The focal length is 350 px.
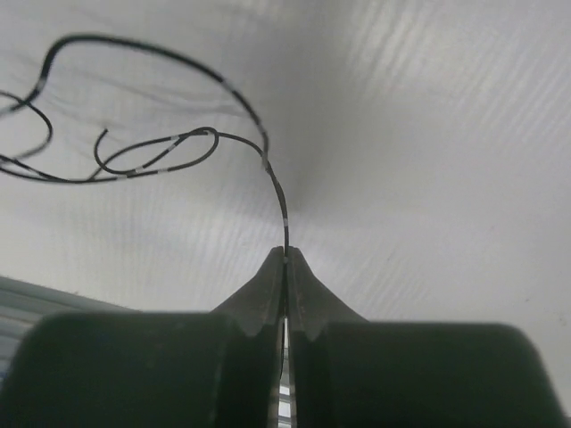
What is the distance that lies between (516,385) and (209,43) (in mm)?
130

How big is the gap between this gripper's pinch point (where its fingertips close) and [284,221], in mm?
21

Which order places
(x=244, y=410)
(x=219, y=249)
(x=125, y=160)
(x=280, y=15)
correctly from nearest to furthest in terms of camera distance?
(x=244, y=410)
(x=280, y=15)
(x=125, y=160)
(x=219, y=249)

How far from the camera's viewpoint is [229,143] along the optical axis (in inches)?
5.63

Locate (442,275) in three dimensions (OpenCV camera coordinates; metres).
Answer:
(0.080, 0.029, 0.177)

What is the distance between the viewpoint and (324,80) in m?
0.13

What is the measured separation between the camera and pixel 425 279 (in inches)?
7.06

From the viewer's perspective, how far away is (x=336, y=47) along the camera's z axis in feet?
0.40

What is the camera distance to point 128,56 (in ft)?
0.41

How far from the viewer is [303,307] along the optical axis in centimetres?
8.3

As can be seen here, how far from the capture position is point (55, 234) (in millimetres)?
173

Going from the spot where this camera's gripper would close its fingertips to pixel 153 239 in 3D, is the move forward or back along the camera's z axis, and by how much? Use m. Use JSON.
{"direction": "forward", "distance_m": 0.023}

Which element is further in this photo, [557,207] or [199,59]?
[557,207]

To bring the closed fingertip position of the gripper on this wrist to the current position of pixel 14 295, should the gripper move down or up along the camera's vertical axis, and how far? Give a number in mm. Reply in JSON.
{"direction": "down", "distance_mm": 27}

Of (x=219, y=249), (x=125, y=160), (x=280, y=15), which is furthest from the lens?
(x=219, y=249)

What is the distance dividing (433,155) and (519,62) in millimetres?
42

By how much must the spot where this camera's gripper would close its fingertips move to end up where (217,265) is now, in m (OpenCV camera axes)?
(-0.034, 0.006, 0.030)

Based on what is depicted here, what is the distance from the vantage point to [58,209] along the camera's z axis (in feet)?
0.54

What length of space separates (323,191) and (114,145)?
0.298 ft

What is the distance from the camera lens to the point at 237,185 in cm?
15.4

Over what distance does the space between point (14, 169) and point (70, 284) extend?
70mm

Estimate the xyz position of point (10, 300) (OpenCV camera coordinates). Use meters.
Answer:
(-0.162, 0.048, 0.202)

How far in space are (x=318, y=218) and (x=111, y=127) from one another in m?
0.10

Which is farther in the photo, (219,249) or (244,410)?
(219,249)

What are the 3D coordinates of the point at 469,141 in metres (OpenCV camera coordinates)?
(0.073, -0.031, 0.138)

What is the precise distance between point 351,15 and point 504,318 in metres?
0.18
